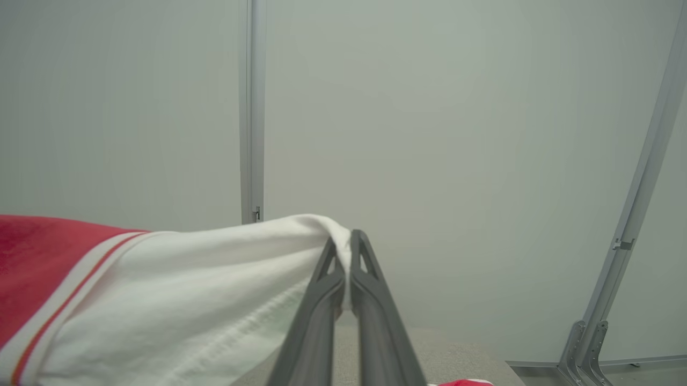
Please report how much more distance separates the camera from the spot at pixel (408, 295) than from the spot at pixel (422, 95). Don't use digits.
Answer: fourteen centimetres
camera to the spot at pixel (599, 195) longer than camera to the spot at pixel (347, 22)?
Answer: yes
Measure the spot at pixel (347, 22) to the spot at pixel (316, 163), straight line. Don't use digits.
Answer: thirty-two centimetres
